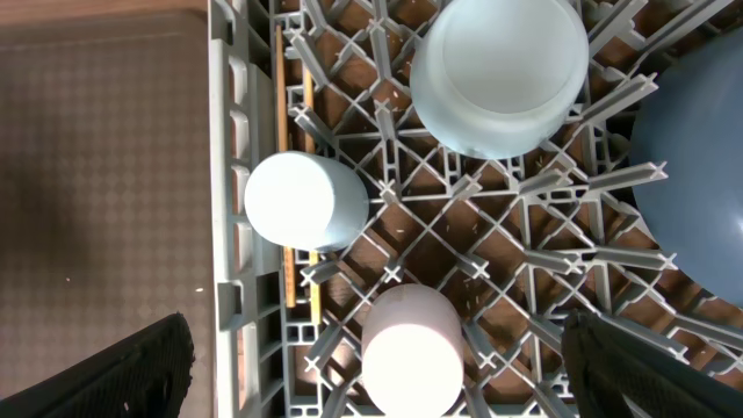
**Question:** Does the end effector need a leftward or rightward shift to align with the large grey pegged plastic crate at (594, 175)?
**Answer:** right

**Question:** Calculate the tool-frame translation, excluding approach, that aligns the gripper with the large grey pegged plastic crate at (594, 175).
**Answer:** 175 mm to the right and 28 mm down

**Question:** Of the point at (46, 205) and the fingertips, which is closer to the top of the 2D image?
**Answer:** the point at (46, 205)

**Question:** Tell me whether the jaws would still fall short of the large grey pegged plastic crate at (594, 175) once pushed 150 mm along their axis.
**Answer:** yes

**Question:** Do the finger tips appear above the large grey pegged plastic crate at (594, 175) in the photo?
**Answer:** no

